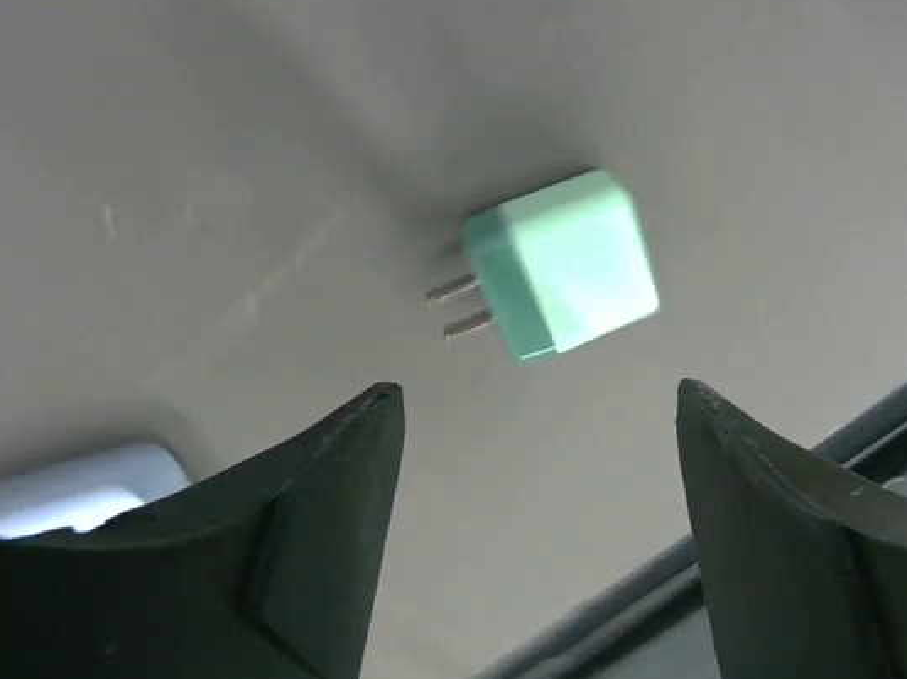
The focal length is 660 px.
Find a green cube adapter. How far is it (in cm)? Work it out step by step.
Location: (561, 274)
Endpoints: (512, 199), (567, 350)
Apparent size = sqrt((567 - 512)**2 + (350 - 199)**2) = 161 px
Real size ~ 4.5 cm
Depth = focal length * real size / apparent size = 660 * 4.5 / 161 = 18.4 cm
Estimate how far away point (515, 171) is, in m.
0.187
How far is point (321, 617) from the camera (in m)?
0.096
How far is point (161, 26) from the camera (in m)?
0.158
